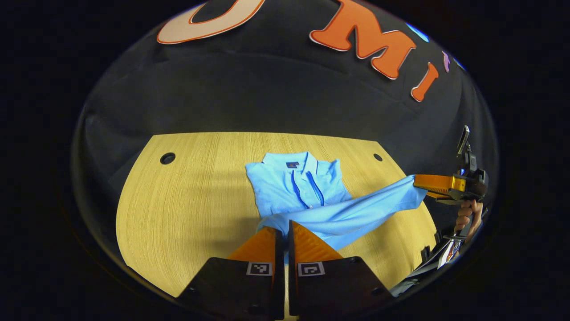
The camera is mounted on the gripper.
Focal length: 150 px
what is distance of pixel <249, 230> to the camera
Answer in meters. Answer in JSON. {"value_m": 0.262}
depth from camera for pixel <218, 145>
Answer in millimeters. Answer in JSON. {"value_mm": 446}
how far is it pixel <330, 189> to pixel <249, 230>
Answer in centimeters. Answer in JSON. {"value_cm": 24.3}
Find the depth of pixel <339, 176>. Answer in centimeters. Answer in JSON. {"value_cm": 41.9}
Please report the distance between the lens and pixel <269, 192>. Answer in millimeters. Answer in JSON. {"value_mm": 331}
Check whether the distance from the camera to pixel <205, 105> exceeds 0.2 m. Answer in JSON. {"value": true}
